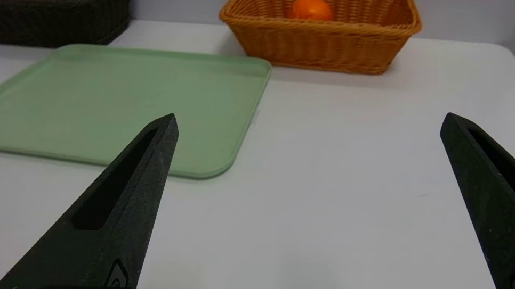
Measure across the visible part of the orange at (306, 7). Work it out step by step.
Real size ≈ 6.1 cm
Opposite edges: (292, 6), (330, 9)
Size in the image = √((330 - 292)² + (9 - 6)²) = 38 px
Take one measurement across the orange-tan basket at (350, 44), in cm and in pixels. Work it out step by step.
Real size ≈ 26.3 cm
Opposite edges: (223, 21), (414, 33)
Size in the image = √((414 - 223)² + (33 - 21)²) = 191 px
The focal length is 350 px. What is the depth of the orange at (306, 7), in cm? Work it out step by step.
Distance from the camera = focal length · real size / size in the image = 350 · 6.1 / 38 = 56.2 cm
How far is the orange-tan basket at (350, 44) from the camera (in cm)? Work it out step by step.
Distance from the camera = focal length · real size / size in the image = 350 · 26.3 / 191 = 48.2 cm
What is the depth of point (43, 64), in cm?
55.4
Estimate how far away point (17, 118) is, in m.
0.44
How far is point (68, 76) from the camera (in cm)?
52.7
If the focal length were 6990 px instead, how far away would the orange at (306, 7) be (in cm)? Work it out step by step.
Distance from the camera = focal length · real size / size in the image = 6990 · 6.1 / 38 = 1122.1 cm
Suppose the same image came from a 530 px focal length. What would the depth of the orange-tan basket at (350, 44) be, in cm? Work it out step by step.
Distance from the camera = focal length · real size / size in the image = 530 · 26.3 / 191 = 73.0 cm
